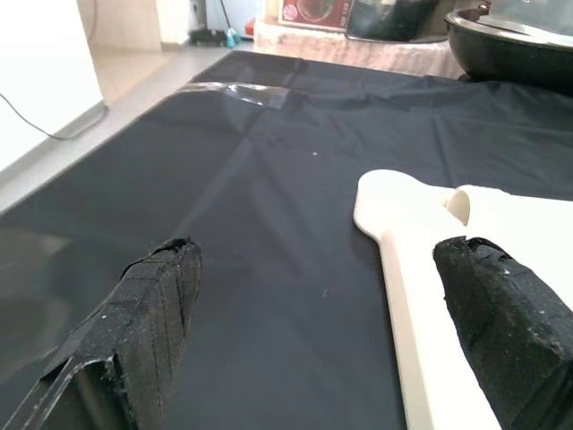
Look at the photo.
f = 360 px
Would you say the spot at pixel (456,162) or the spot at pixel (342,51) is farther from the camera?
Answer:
spot at pixel (342,51)
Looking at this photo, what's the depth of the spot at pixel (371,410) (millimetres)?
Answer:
177
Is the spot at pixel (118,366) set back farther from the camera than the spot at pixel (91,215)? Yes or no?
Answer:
no
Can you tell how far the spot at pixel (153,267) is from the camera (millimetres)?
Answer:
82
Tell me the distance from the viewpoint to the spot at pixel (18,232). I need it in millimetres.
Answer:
256
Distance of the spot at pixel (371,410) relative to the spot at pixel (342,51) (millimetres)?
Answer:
849
